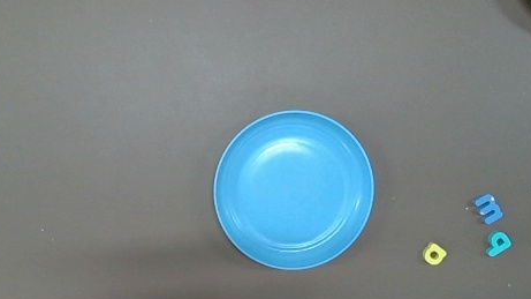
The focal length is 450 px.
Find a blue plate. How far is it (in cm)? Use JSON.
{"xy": [294, 187], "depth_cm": 56.6}
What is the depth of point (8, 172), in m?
0.578
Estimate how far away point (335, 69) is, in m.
0.558
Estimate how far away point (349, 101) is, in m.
0.562
